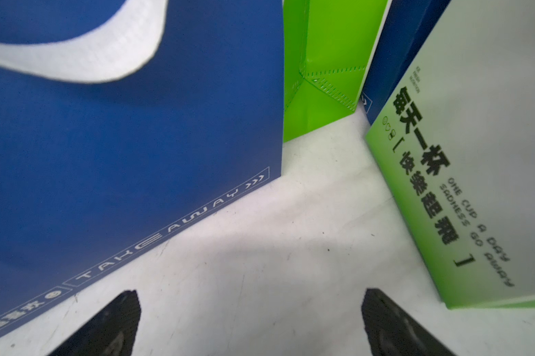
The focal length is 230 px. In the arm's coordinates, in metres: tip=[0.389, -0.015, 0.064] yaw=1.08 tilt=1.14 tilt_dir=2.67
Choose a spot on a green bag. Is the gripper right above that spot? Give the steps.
Green bag: pixel (336, 2)
Going straight down, the gripper lands at: (251, 321)
Error right in the image ≈ 0.050 m
Error up in the image ≈ 0.133 m
Image right, in the arm's axes = (cos(yaw), sin(yaw)) = (cos(1.08), sin(1.08)) = (0.471, 0.882)
Image up, in the arm's axes = (-sin(yaw), cos(yaw)) = (-0.882, 0.471)
Move = error right × image right + error up × image up = 0.050 × (0.471, 0.882) + 0.133 × (-0.882, 0.471) = (-0.094, 0.107) m
Target = tip + move = (0.389, -0.015) + (-0.094, 0.107) = (0.295, 0.092) m
Distance to move = √((-0.094)² + 0.107²) = 0.142 m
Lined up (within 0.02 m)? 0.142 ≥ 0.02, so no
